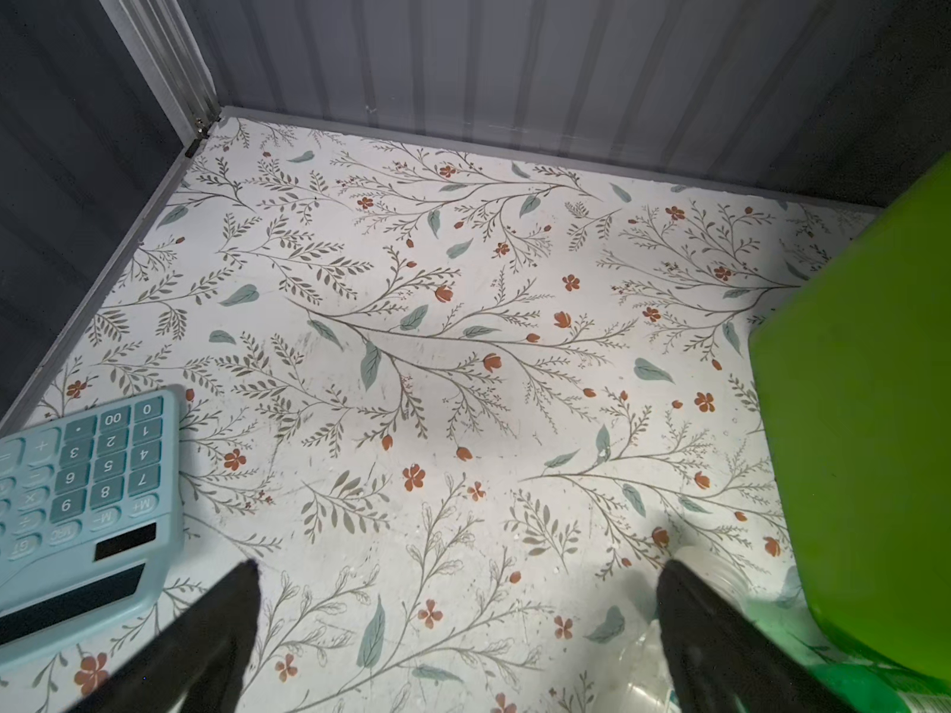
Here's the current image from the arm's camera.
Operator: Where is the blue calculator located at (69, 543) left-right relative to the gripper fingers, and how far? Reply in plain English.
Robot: To be in line with the blue calculator, the fingertips should slide 22.7 centimetres to the left.
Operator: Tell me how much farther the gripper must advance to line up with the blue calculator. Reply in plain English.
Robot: To be level with the blue calculator, the gripper must still advance 10.7 centimetres.
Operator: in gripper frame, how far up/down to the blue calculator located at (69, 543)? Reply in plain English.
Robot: In the gripper frame, the vertical correction needed to align with the blue calculator located at (69, 543) is 11.1 centimetres down.
